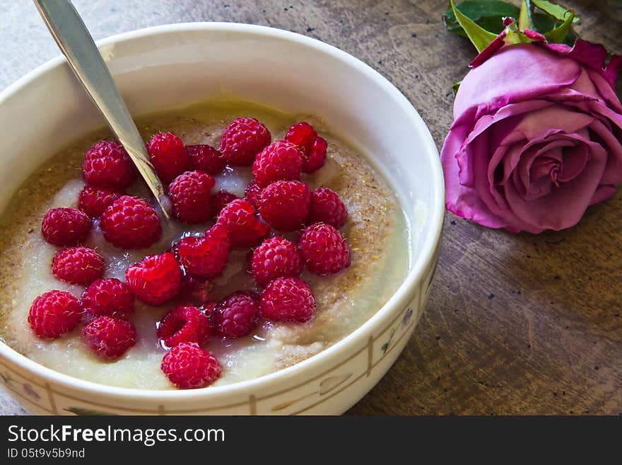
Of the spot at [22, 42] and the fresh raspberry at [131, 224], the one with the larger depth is the spot at [22, 42].
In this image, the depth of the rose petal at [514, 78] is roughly 44.0 centimeters.
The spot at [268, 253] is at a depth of 40.2 centimeters.
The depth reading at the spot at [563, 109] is 43.2 centimeters.
